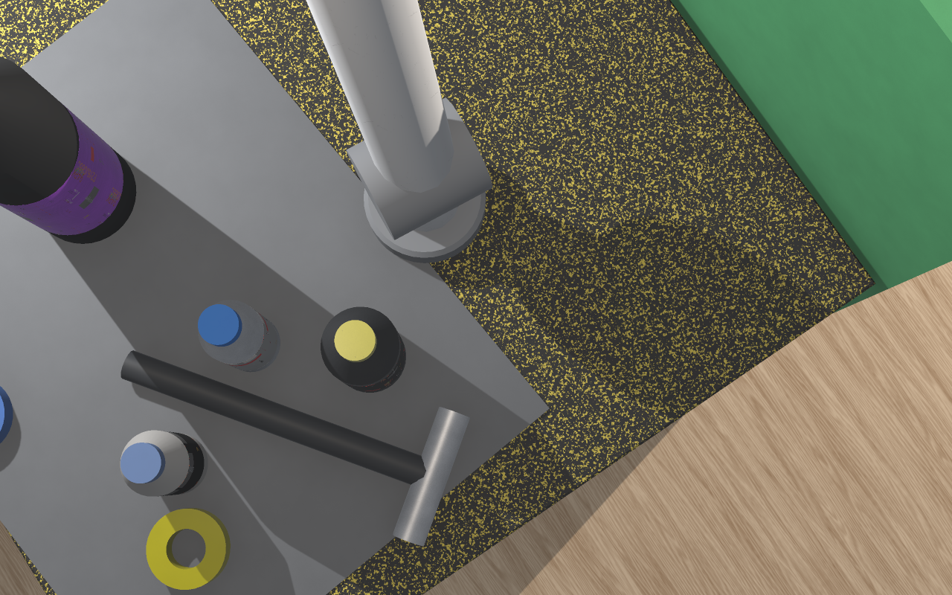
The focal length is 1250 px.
How far away from the viewer does the bottle near [363, 349] sit? Measure in cm. Format: JSON
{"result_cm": 91.6}
Of the two, the hammer near [322, 436] and pixel [872, 590], which is closest to the camera? Format: JSON
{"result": "hammer near [322, 436]"}
How far apart are the hammer near [322, 436] and pixel [465, 567] in real space, point to point? Measure in cm. Format: JSON
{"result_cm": 71.6}
What's the distance from my viewpoint to pixel [414, 530]? Measure in cm. Format: JSON
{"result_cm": 100.3}
